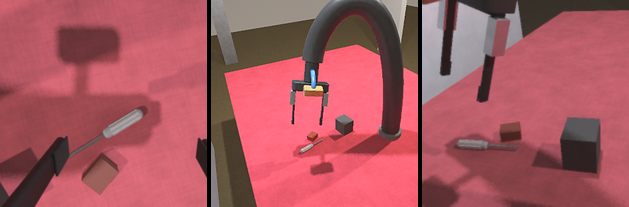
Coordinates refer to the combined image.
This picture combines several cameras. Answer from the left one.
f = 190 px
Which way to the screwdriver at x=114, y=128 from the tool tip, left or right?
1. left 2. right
1
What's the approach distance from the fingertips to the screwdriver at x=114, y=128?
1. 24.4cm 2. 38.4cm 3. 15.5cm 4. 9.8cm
4
